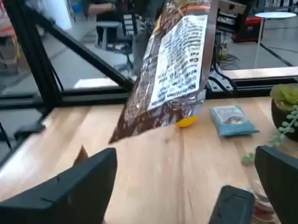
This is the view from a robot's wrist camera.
Q: How far must the arm move sideways so the gripper is aligned with the dark grey box near [231, 212]?
A: right: 4.5 cm
Q: By how much should the gripper move forward to bring its tips level with the small blue packet near [231, 118]?
A: roughly 29.9 cm
Q: How far to the side of the end effector does the small blue packet near [231, 118] lie?
A: right: 11.4 cm
Q: What lateral offset do the fingertips have to make up to be aligned with the raised packet near [170, 67]?
A: left: 0.8 cm
